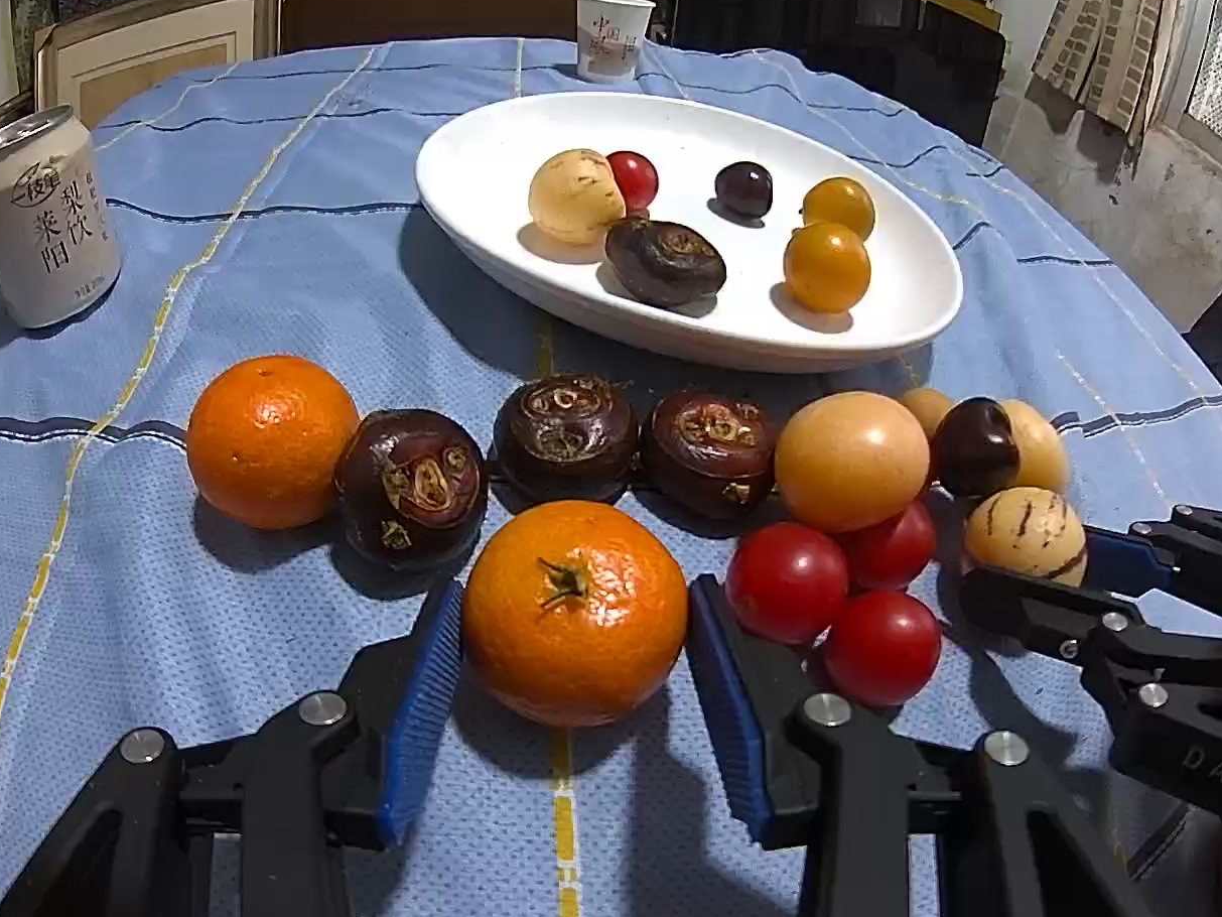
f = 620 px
need width of the orange at pixel 574,613
around 42mm
depth of the paper cup at pixel 614,35
around 464mm
